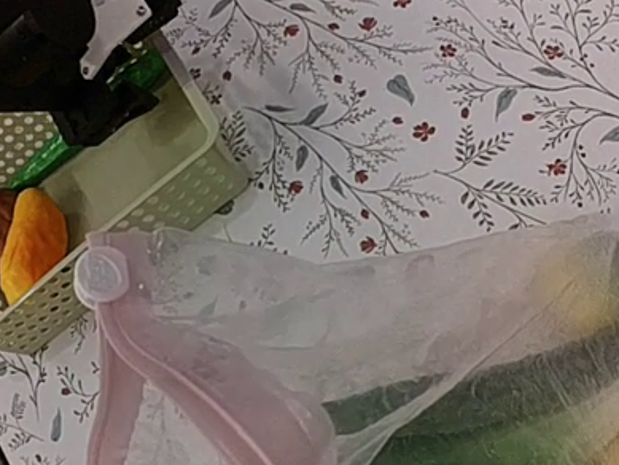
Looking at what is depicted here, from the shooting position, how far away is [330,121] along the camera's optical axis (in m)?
0.44

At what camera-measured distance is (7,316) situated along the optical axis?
1.238 feet

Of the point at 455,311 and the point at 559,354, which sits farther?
the point at 455,311

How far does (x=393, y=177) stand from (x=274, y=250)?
0.350 feet

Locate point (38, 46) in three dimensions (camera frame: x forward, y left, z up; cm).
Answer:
(28.3, 16.2, 11.0)

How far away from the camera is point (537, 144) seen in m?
0.38

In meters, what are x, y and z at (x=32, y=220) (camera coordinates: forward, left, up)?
(0.438, 0.245, 0.009)

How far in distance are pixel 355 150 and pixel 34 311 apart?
0.29 m

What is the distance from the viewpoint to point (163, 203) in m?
0.39

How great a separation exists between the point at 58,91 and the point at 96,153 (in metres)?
0.14

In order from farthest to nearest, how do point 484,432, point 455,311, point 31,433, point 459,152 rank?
point 31,433
point 459,152
point 455,311
point 484,432

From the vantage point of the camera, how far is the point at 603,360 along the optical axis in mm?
281

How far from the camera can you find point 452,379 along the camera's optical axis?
0.29 meters

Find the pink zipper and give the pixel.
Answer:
(191, 379)

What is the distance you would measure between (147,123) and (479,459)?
1.336 feet

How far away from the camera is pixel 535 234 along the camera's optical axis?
349 mm

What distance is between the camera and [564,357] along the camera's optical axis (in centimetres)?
28.8

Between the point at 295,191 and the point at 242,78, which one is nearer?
the point at 295,191
